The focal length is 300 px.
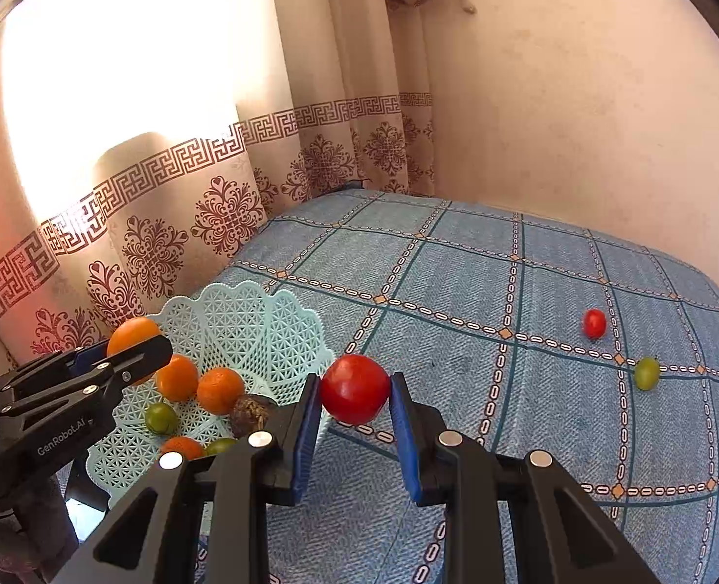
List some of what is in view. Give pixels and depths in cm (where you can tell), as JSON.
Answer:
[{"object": "red tomato", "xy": [354, 389], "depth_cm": 10.7}, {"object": "small red fruit", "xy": [594, 324], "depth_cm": 21.4}, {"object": "dark brown fruit", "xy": [251, 413], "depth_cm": 18.1}, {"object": "small green fruit", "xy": [647, 372]}, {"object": "blue checked bed", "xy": [529, 423], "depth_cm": 18.0}]

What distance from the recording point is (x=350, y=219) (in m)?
0.447

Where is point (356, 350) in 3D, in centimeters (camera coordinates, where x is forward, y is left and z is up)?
(25.3, 0.2, -5.0)

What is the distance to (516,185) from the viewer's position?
90.9cm

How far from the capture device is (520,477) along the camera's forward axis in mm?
59

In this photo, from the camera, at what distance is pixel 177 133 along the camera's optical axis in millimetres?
329

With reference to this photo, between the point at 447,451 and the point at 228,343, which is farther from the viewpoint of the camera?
the point at 228,343

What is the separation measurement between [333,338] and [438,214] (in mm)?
274

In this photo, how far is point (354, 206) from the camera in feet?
1.599

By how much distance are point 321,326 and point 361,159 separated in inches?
23.68

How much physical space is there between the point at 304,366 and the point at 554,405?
0.649 ft

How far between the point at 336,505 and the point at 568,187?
42.83 inches

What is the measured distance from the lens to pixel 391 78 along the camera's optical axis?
59.2 cm

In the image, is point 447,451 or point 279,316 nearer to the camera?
point 447,451

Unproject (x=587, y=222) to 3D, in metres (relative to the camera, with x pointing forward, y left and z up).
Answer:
(0.820, -0.800, 0.253)

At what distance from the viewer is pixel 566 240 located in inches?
14.25

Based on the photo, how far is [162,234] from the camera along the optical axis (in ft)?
1.270

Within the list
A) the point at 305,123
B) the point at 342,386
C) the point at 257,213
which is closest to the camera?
the point at 342,386
